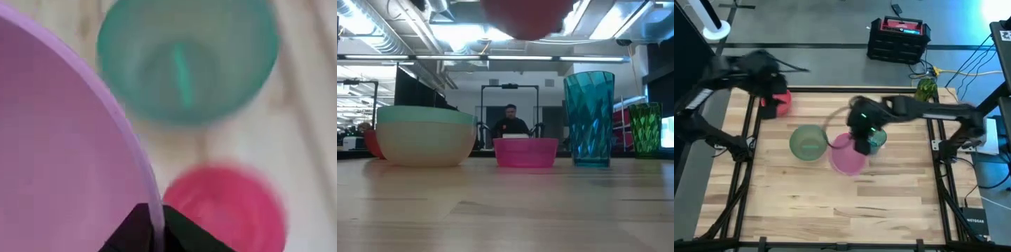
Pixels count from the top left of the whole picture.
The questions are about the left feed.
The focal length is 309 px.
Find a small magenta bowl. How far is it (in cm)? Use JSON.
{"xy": [225, 214], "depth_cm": 32.1}
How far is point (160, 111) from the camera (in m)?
0.356
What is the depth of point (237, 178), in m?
0.324
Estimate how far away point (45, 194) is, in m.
0.134
